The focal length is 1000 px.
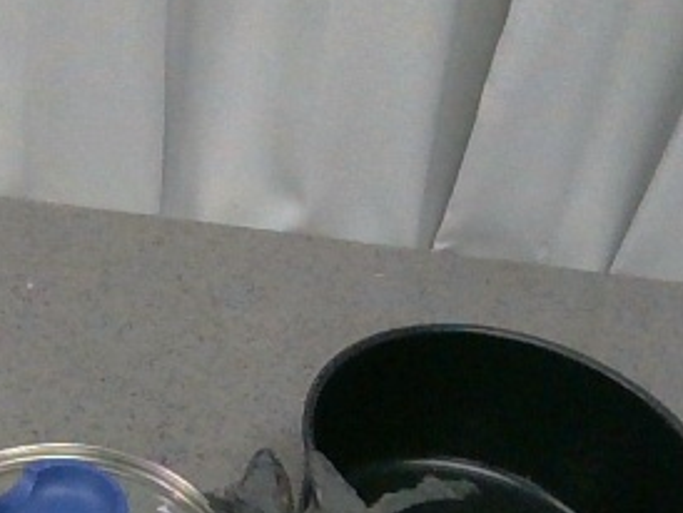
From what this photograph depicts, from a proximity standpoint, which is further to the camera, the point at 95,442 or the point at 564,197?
the point at 564,197

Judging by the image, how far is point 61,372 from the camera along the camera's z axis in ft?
1.80

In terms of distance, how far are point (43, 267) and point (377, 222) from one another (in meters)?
0.24

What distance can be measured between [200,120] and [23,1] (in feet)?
0.47

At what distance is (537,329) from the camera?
0.66 m

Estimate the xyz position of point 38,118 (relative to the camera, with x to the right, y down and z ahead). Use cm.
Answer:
(-21.1, -9.7, 67.7)

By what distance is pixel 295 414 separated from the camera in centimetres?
55.0

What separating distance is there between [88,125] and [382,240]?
223 mm

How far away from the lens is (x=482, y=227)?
2.362 feet

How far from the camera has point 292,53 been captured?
0.66 meters

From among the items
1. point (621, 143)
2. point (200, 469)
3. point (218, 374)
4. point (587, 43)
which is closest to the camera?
point (200, 469)

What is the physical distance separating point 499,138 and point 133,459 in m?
0.33

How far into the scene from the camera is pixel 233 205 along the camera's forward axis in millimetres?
723

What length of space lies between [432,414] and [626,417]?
3.57 inches

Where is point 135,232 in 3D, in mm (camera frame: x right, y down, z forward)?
(-145, -17, 691)

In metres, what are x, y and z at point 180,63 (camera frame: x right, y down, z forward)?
(-0.110, -0.131, 0.676)

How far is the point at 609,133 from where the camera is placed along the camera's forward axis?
697 millimetres

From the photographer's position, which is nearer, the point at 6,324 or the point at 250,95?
the point at 6,324

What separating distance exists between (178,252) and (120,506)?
0.30m

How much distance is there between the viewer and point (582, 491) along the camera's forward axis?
49.6 centimetres

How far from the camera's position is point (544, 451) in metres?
0.51

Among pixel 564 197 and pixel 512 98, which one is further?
pixel 564 197

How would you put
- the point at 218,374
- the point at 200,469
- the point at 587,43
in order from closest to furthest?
the point at 200,469, the point at 218,374, the point at 587,43
